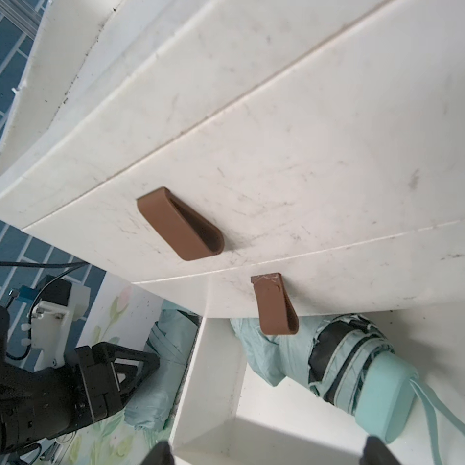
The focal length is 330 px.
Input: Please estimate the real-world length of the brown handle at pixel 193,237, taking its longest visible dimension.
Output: roughly 0.035 metres
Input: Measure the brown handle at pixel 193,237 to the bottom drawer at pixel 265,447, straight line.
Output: roughly 0.229 metres
